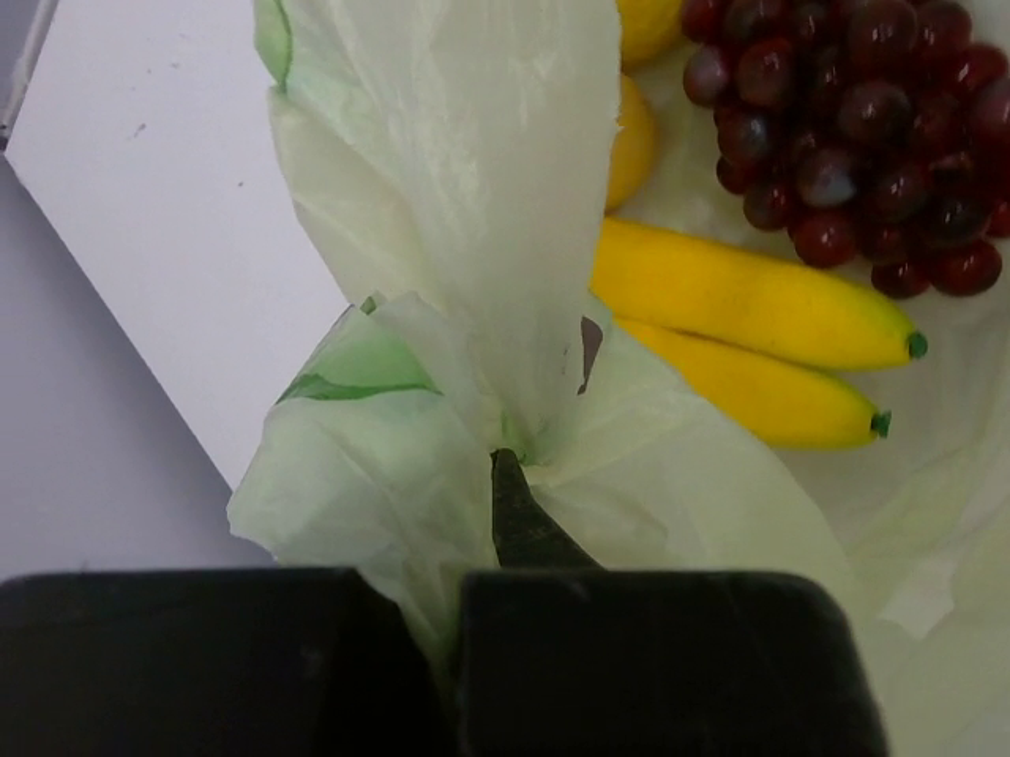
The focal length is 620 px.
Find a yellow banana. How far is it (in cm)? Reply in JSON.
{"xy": [791, 311], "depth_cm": 21.3}
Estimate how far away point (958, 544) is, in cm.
23.7
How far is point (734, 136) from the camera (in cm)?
21.0
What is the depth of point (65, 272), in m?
0.514
